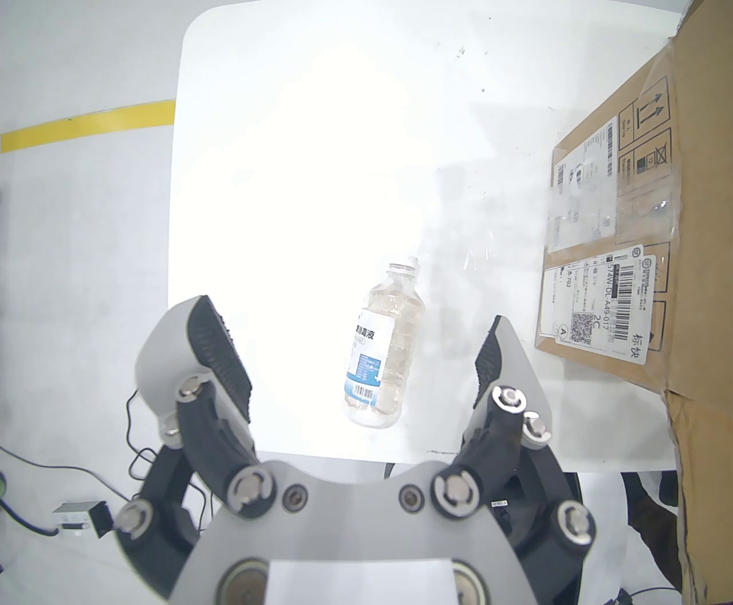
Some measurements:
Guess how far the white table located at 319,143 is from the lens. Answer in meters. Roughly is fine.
0.34

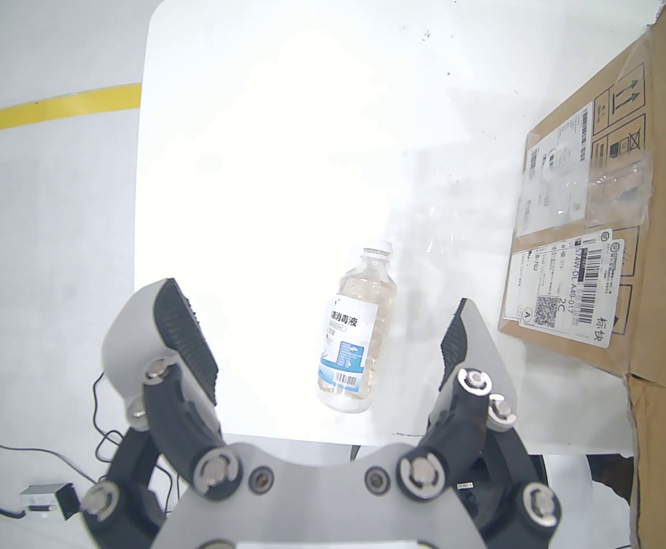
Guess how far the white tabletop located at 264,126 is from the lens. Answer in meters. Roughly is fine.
0.35

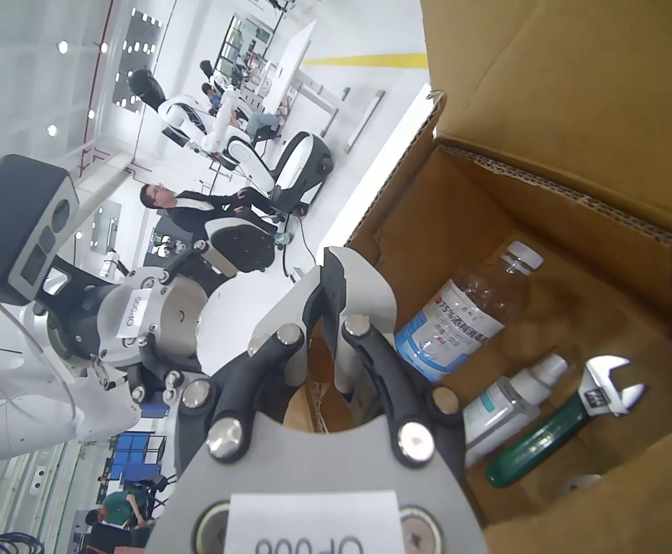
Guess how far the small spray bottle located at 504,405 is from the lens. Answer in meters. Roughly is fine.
0.21

